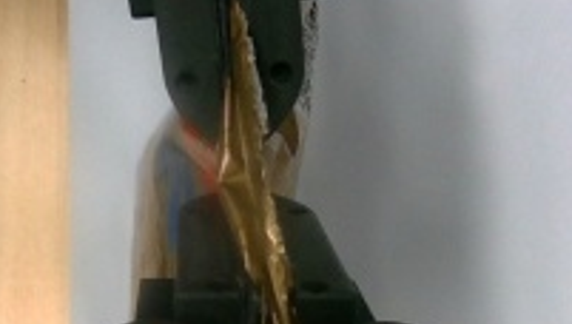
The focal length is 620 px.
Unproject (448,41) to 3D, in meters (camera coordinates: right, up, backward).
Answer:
(0.080, 0.060, -0.339)

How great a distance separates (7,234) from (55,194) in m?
0.032

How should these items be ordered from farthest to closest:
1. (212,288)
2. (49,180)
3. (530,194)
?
(530,194)
(49,180)
(212,288)

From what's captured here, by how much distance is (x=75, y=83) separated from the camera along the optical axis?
305mm

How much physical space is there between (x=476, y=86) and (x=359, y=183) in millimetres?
78

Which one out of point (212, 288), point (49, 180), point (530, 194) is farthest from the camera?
point (530, 194)

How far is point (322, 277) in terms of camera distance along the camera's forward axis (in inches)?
3.34

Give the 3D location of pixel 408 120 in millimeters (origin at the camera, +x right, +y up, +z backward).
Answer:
(59, 20, -326)

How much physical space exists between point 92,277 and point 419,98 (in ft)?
0.608

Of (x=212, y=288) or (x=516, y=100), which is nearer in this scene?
(x=212, y=288)

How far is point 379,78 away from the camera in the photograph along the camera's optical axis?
0.329 m

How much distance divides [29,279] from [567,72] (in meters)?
0.290

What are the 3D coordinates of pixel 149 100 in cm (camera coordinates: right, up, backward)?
(-6.9, 3.1, -30.9)

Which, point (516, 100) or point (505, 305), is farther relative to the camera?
point (516, 100)

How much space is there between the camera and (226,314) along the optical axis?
0.078 meters

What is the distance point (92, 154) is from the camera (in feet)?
0.977

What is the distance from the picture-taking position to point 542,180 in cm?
32.9

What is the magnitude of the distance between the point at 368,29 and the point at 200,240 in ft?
0.857

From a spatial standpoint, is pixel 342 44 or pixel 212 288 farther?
pixel 342 44

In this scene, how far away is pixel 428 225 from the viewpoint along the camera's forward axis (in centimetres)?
31.5

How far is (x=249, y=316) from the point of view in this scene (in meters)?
0.080

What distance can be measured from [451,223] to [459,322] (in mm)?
48

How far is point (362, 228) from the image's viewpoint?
31.0 cm
